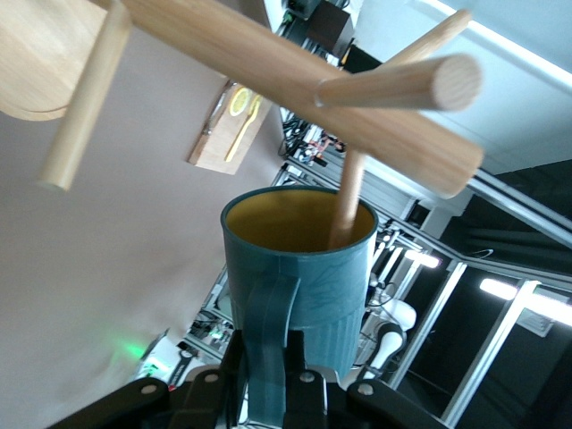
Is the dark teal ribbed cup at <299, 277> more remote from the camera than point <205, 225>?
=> No.
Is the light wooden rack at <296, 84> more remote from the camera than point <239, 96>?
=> No.
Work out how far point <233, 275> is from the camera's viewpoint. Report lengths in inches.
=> About 6.4 in.
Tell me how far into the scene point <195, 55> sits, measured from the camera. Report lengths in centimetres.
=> About 14.5 cm.
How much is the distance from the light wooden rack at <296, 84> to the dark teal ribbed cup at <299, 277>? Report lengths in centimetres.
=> About 7.7 cm.
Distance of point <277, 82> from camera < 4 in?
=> No.
